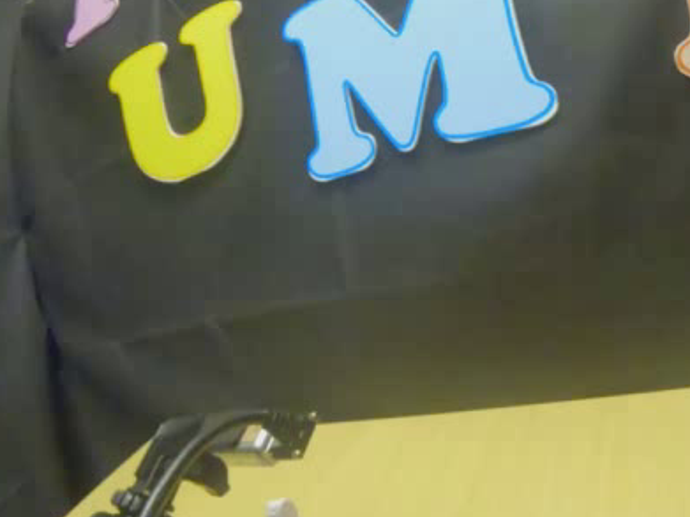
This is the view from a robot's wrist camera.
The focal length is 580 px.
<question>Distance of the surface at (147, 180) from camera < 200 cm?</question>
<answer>yes</answer>
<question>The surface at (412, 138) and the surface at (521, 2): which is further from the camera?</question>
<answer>surface at (412, 138)</answer>
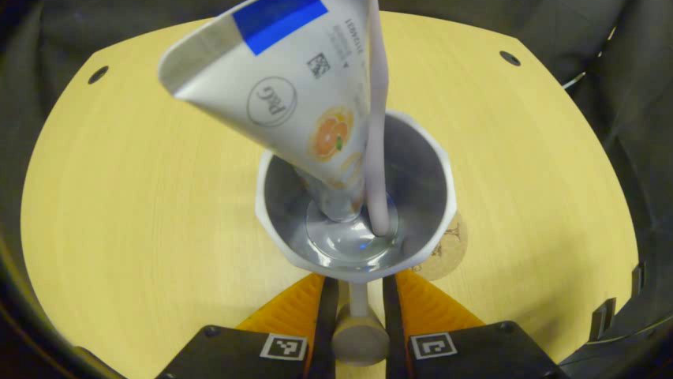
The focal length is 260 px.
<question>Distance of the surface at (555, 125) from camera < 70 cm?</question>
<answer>yes</answer>
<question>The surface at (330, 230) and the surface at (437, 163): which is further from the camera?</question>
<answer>surface at (330, 230)</answer>
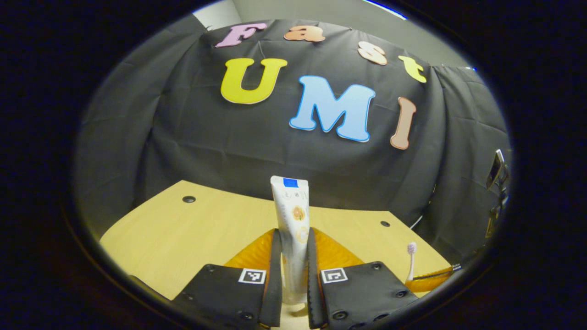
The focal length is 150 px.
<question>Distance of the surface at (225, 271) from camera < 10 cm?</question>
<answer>yes</answer>
